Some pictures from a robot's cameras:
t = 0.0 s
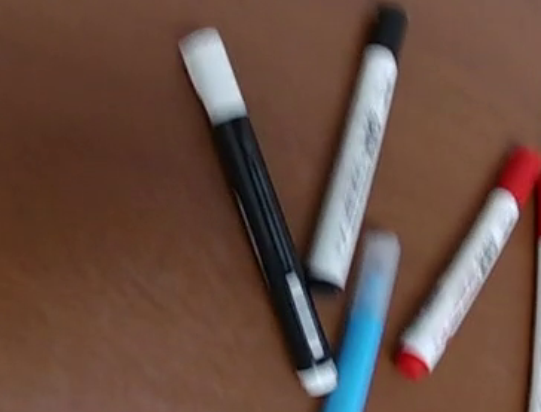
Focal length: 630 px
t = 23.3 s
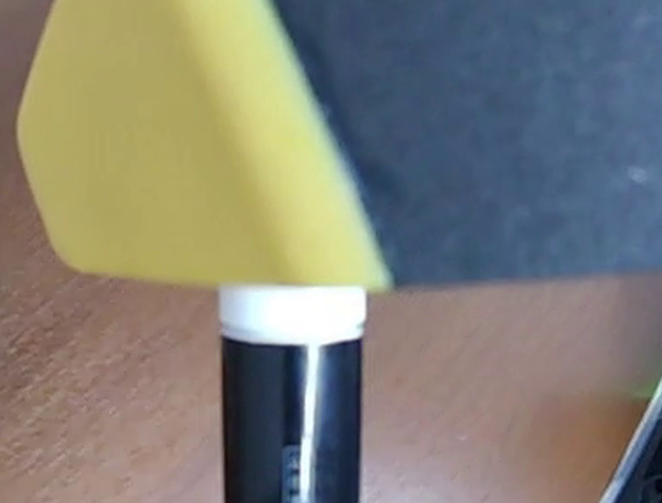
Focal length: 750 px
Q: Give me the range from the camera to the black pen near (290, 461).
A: 0.068 meters.
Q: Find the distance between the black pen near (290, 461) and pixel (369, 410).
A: 0.248 meters.
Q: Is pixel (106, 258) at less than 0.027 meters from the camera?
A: Nope.
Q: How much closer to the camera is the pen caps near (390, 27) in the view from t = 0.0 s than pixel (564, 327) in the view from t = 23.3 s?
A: 0.071 meters.
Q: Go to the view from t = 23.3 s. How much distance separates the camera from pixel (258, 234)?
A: 0.045 meters.
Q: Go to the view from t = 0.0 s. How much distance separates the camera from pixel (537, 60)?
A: 0.362 meters.
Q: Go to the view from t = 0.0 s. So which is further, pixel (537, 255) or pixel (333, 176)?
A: Pixel (537, 255).
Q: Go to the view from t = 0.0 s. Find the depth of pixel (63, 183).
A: 0.220 meters.
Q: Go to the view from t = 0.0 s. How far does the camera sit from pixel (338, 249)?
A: 0.251 meters.
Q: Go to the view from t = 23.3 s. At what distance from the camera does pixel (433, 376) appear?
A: 0.326 meters.
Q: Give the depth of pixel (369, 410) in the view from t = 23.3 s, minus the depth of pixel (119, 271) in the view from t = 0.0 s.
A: 0.086 meters.
